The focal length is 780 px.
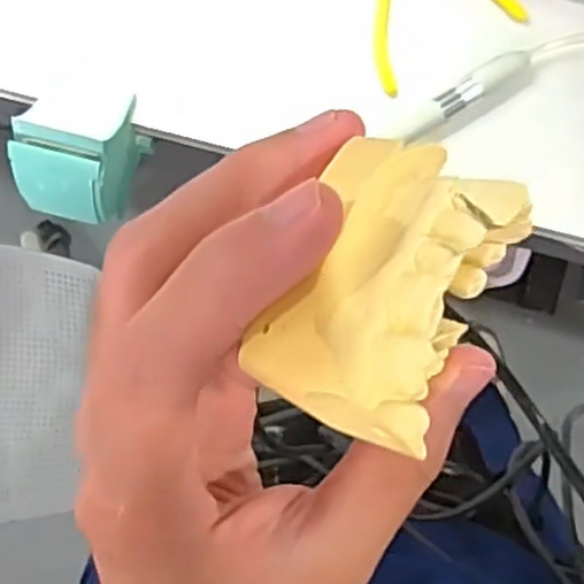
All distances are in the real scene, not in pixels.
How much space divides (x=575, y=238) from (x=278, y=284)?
0.618m

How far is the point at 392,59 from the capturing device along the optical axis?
0.660 m

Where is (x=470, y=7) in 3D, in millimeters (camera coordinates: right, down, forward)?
(148, -242, 670)

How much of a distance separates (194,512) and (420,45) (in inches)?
22.57

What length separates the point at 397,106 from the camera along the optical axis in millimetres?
656

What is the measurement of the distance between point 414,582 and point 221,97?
437 millimetres

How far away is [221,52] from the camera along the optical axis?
2.196 ft

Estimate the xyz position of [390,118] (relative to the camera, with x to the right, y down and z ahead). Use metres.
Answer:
(0.079, -0.145, 0.657)

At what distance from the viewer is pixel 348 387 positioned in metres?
0.126

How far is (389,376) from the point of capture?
128mm

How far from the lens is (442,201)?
0.465ft

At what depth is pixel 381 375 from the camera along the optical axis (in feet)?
0.419

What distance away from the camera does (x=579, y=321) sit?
1512mm

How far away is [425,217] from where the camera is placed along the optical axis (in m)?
0.140

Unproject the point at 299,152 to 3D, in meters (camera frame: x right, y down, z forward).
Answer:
(0.001, -0.029, 0.160)
